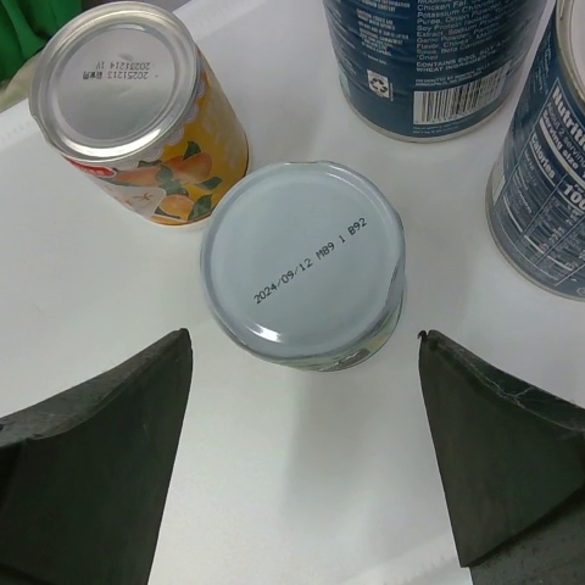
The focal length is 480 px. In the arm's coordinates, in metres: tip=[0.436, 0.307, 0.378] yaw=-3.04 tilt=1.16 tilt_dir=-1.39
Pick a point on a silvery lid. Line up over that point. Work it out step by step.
Silvery lid: pixel (116, 82)
Where the gripper would land: (303, 347)
Error right in the image ≈ -0.067 m
Error up in the image ≈ 0.096 m
Image right, in the arm's axes = (cos(yaw), sin(yaw)) = (cos(-3.04), sin(-3.04)) = (-0.995, -0.101)
Image up, in the arm's axes = (-sin(yaw), cos(yaw)) = (0.101, -0.995)
Move = error right × image right + error up × image up = -0.067 × (-0.995, -0.101) + 0.096 × (0.101, -0.995) = (0.076, -0.089) m
Target = tip + move = (0.436, 0.307) + (0.076, -0.089) = (0.512, 0.218) m
Distance to move = √(0.076² + (-0.089)²) = 0.117 m
Lined up already (within 0.02 m)? 0.117 ≥ 0.02, so no
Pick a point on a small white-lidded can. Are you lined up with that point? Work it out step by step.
Small white-lidded can: pixel (302, 250)
Where the gripper would land: (303, 347)
Error right in the image ≈ 0.002 m
Error up in the image ≈ 0.029 m
Image right, in the arm's axes = (cos(yaw), sin(yaw)) = (cos(-3.04), sin(-3.04)) = (-0.995, -0.101)
Image up, in the arm's axes = (-sin(yaw), cos(yaw)) = (0.101, -0.995)
Move = error right × image right + error up × image up = 0.002 × (-0.995, -0.101) + 0.029 × (0.101, -0.995) = (0.001, -0.029) m
Target = tip + move = (0.436, 0.307) + (0.001, -0.029) = (0.437, 0.278) m
Distance to move = √(0.001² + (-0.029)²) = 0.029 m
Lined up (within 0.02 m)? 0.029 ≥ 0.02, so no
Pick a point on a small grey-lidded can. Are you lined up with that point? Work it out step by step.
Small grey-lidded can: pixel (129, 102)
Where the gripper would land: (303, 347)
Error right in the image ≈ -0.060 m
Error up in the image ≈ 0.088 m
Image right, in the arm's axes = (cos(yaw), sin(yaw)) = (cos(-3.04), sin(-3.04)) = (-0.995, -0.101)
Image up, in the arm's axes = (-sin(yaw), cos(yaw)) = (0.101, -0.995)
Move = error right × image right + error up × image up = -0.060 × (-0.995, -0.101) + 0.088 × (0.101, -0.995) = (0.069, -0.082) m
Target = tip + move = (0.436, 0.307) + (0.069, -0.082) = (0.505, 0.225) m
Distance to move = √(0.069² + (-0.082)²) = 0.107 m
Lined up (within 0.02 m)? 0.107 ≥ 0.02, so no
